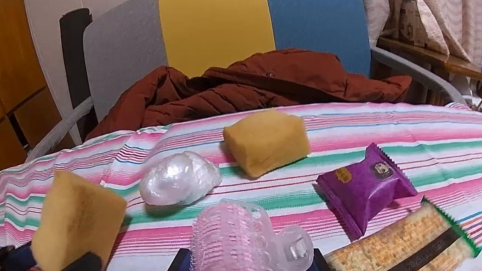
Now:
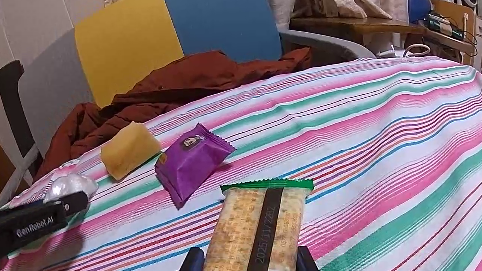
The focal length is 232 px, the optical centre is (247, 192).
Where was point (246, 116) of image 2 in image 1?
[393, 144]
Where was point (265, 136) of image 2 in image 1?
[419, 176]
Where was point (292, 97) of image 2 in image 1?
[427, 137]
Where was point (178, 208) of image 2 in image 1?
[356, 238]
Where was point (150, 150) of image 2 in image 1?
[299, 152]
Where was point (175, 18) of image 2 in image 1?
[272, 5]
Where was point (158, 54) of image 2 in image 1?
[248, 38]
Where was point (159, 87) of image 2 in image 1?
[267, 73]
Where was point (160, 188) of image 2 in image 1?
[323, 206]
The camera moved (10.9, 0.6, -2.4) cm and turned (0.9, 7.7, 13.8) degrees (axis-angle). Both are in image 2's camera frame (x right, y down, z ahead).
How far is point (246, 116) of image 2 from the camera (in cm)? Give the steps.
Same point in image 1: (393, 144)
Lens distortion: too large to triangulate
Depth: about 24.5 cm
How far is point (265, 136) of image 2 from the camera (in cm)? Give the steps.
Same point in image 1: (419, 176)
Lens distortion: too large to triangulate
Depth: about 21.0 cm
